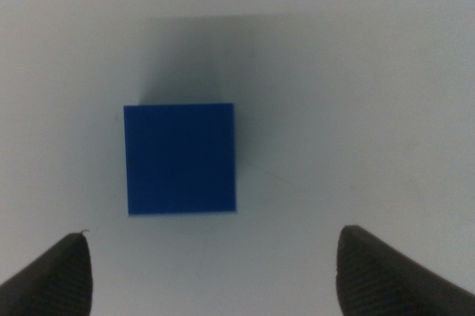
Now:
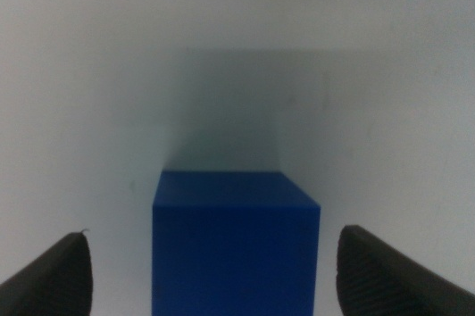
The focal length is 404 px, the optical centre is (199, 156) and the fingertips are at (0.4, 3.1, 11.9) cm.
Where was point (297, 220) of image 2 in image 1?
[219, 115]
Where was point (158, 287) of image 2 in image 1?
[127, 158]
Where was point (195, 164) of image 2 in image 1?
[161, 100]
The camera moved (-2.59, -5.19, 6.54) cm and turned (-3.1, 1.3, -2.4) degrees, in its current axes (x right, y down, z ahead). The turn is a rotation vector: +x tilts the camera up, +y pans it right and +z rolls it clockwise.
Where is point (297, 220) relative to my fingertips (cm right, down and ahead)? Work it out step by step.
In image 1: (219, 115)
Lens distortion: small
Corrected for the turn = (219, 115) rotated by (3.1, -1.3, 2.4) degrees = (212, 94)
Shift in y = 94 − 220 = -126 px
Pixels from centre = 94 − 156 = -62 px
Depth = (focal length × move down − pixels from centre × move ahead) / shift = (404 × (-5.19) − (-62) × 6.54) / (-126) = (-2096.76 − (-405.48)) / (-126) = -1691.28 / (-126) = 13.4 cm
Right of the camera = (x − centre x) × depth / focal length = (297 − 199) × 13.4 / 404 = 3.3 cm
Down from the camera = (y − centre y) × depth / focal length = (220 − 156) × 13.4 / 404 = 2.1 cm
From the fingertips = (right, down, depth) − fingertips = (3.3, 2.1, 13.4) − (0.4, 3.1, 11.9) = (2.9, -1.0, 1.5) cm
If I closed now, would that point be between the fingertips? no
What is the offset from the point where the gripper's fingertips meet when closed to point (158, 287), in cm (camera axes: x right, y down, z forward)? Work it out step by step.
In image 1: (127, 158)
Lens distortion: small
Corrected for the turn = (127, 158) rotated by (3.1, -1.3, 2.4) degrees = (118, 133)
Shift in y = 133 − 287 = -154 px
Pixels from centre = 133 − 156 = -23 px
Depth = (focal length × move down − pixels from centre × move ahead) / shift = (404 × (-5.19) − (-23) × 6.54) / (-154) = (-2096.76 − (-150.42)) / (-154) = -1946.34 / (-154) = 12.6 cm
Right of the camera = (x − centre x) × depth / focal length = (158 − 199) × 12.6 / 404 = -1.3 cm
Down from the camera = (y − centre y) × depth / focal length = (287 − 156) × 12.6 / 404 = 4.1 cm
From the fingertips = (right, down, depth) − fingertips = (-1.3, 4.1, 12.6) − (0.4, 3.1, 11.9) = (-1.7, 1.0, 0.7) cm
If I closed now, would that point be between the fingertips? maybe
